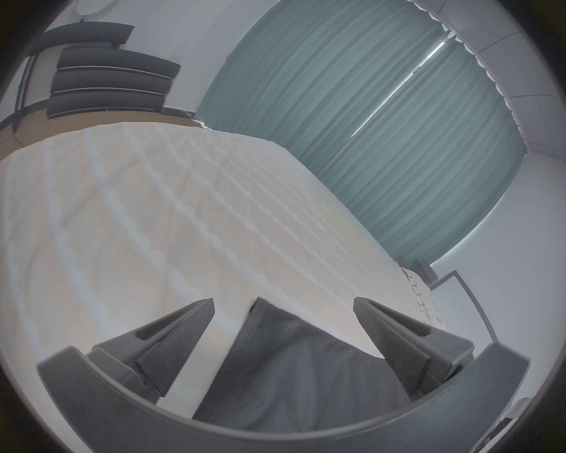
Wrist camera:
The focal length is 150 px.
How far from pixel (362, 246) is pixel (316, 199)?
A) 1847 millimetres B) 566 millimetres C) 313 millimetres D) 1022 millimetres
C
Along the viewing direction, how far away is pixel (349, 151)?
A) 600 millimetres B) 1236 millimetres C) 2545 millimetres
B
what's the real distance pixel (295, 213) to pixel (221, 178)
A) 143 millimetres B) 94 millimetres C) 215 millimetres D) 325 millimetres
C
Does pixel (295, 213) lie farther from the camera than pixel (362, 246)?
A) No B) Yes
A
Would you say pixel (316, 199) sits under 340 millimetres away from the camera?
A) Yes B) No
B
How far back from pixel (214, 229) is pixel (221, 178) along the optical axis?
A) 93 millimetres B) 151 millimetres
A
Please tell me the depth of pixel (356, 347) as seen from the camera.
A) 668 millimetres B) 223 millimetres C) 129 millimetres D) 386 millimetres
B
